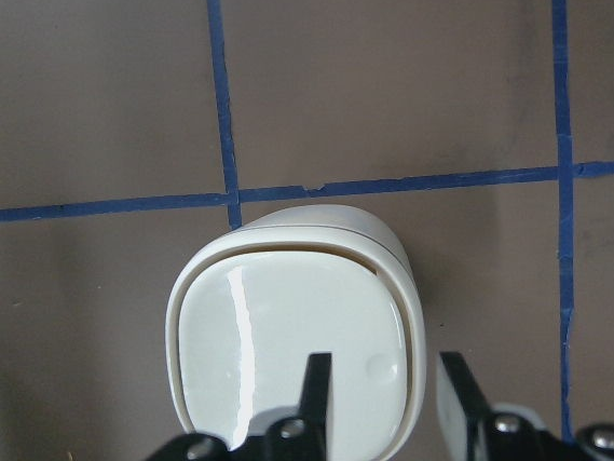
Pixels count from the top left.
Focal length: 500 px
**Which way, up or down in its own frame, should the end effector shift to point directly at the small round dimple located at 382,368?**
down

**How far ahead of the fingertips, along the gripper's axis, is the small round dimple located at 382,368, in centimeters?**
roughly 7.7cm

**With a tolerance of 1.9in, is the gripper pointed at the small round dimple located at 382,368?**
yes

